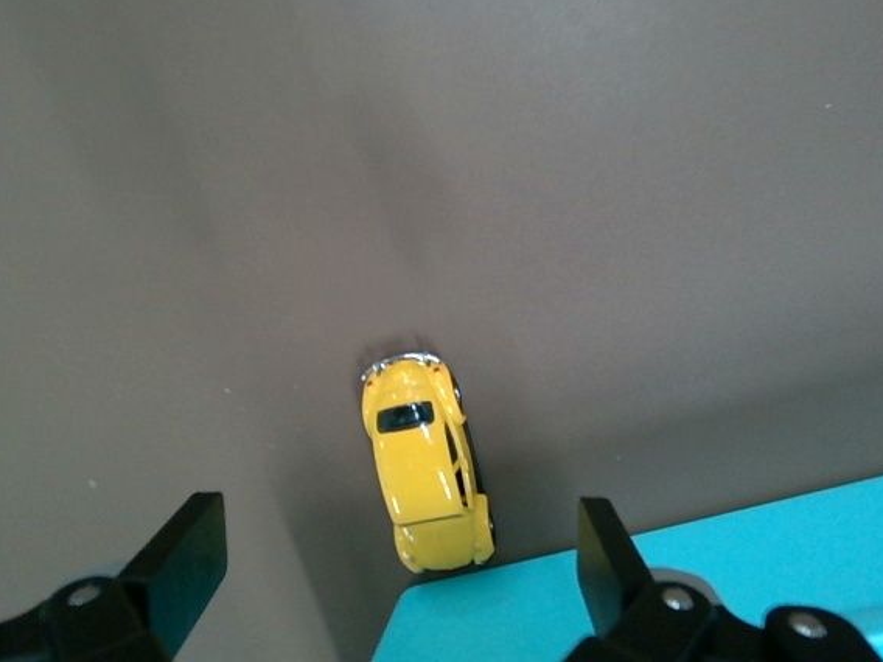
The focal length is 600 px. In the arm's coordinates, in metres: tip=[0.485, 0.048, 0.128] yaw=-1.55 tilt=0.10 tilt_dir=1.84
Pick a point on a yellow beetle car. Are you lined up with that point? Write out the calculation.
Yellow beetle car: pixel (414, 414)
Spot straight below the gripper: (445, 386)
Offset right in the picture ~ -0.013 m
Offset up in the picture ~ -0.009 m
Picture right, in the arm's axes = (cos(yaw), sin(yaw)) = (cos(-1.55), sin(-1.55)) = (0.021, -1.000)
Picture up, in the arm's axes = (-sin(yaw), cos(yaw)) = (1.000, 0.021)
Move = offset right * picture right + offset up * picture up = -0.013 * (0.021, -1.000) + (-0.009) * (1.000, 0.021) = (-0.009, 0.013) m
Goal = tip + move = (0.485, 0.048) + (-0.009, 0.013) = (0.476, 0.061) m
Length of the move = sqrt((-0.009)**2 + 0.013**2) = 0.016 m
Lined up (within 0.02 m)? 0.016 < 0.02, so yes
